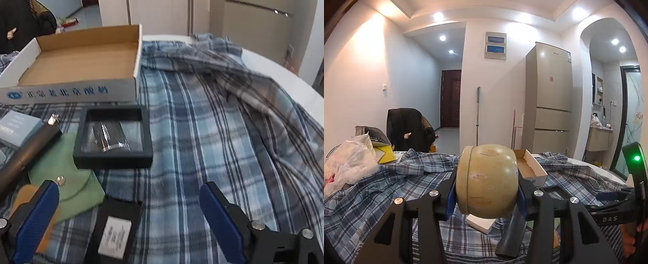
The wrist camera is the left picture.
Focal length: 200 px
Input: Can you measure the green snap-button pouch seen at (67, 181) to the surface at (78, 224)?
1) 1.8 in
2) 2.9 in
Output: 1
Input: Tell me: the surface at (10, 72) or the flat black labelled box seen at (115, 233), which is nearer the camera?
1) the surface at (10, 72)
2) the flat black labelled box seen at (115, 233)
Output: 2
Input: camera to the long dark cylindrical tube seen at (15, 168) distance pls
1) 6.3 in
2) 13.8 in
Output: 1
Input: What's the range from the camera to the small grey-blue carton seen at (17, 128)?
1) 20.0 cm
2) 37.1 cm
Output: 1
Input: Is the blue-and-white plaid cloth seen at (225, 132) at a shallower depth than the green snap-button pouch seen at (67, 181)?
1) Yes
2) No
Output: 2
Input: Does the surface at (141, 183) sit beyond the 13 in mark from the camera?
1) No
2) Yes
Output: 1
